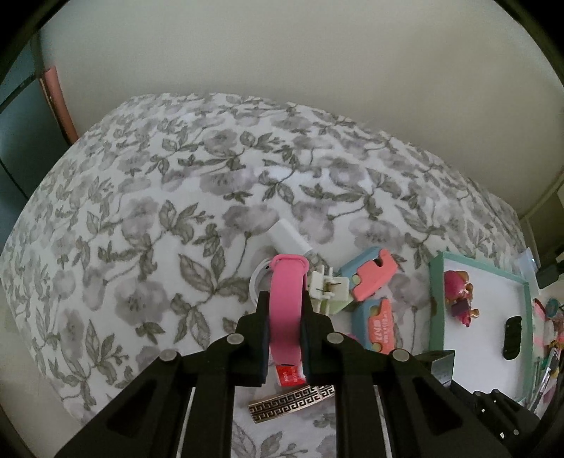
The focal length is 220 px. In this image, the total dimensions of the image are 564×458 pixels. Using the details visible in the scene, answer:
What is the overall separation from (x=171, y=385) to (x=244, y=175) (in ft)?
0.864

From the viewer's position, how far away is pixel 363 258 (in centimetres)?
21.9

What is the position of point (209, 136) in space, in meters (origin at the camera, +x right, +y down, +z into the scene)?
(-0.127, -0.189, 0.340)

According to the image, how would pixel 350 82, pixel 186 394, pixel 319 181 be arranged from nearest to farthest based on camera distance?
1. pixel 186 394
2. pixel 319 181
3. pixel 350 82

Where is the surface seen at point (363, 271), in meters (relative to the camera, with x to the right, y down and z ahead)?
(0.084, 0.030, 0.210)

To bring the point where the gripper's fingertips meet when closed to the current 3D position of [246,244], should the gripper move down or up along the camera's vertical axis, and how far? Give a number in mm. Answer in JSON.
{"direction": "up", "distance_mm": 32}

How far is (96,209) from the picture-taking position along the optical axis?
0.253m

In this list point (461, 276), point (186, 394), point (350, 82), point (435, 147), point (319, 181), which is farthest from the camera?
point (435, 147)

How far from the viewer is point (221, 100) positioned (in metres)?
0.417

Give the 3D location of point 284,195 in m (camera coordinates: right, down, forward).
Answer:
(0.005, -0.061, 0.279)

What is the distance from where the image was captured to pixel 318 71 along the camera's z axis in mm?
358

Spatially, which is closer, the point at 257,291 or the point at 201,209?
the point at 257,291

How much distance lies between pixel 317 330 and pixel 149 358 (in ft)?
0.624

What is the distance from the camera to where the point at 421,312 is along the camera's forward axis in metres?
0.211

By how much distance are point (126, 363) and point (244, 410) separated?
135 mm

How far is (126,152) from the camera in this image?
32.1cm

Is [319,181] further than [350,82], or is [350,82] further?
[350,82]

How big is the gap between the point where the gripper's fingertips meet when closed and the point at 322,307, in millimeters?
66

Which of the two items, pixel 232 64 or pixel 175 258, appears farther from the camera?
pixel 232 64

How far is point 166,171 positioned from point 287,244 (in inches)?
9.40

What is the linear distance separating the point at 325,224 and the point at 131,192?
11.46 inches

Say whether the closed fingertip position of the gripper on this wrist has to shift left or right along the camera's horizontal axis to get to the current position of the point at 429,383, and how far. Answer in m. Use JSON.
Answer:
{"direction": "right", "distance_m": 0.049}

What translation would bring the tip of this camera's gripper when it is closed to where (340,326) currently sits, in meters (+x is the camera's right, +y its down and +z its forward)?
(0.060, 0.051, 0.072)

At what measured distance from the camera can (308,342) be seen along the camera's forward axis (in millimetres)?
81

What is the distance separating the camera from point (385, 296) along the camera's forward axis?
220 mm

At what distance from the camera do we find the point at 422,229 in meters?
0.267

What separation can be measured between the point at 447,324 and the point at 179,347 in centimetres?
31.2
